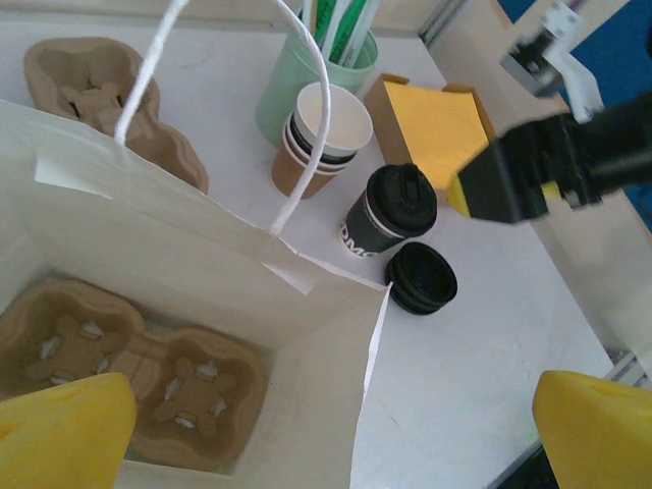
Question: In the camera view, does sliding the cup carrier @ (x=143, y=367) away from the takeout coffee @ (x=387, y=210) mean moving it right or left?
Answer: left

Question: Should a hand pushing the takeout coffee @ (x=387, y=210) toward the gripper rest on its left side, camera's view?
Answer: no

Question: Dragging both straight at the camera, does the loose lid @ (x=422, y=280) reach it before the cup carrier @ (x=143, y=367)?
Answer: no

Question: Suppose a light puff of air blows the loose lid @ (x=422, y=280) slightly toward the camera's right. Do the loose lid @ (x=422, y=280) and the cup carrier @ (x=143, y=367) end up closer together or further apart?
Answer: further apart

